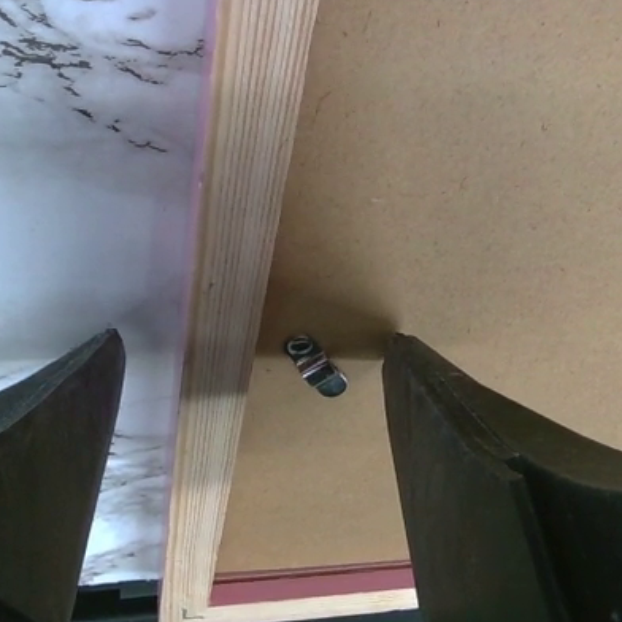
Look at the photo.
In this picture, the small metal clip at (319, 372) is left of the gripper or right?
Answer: right
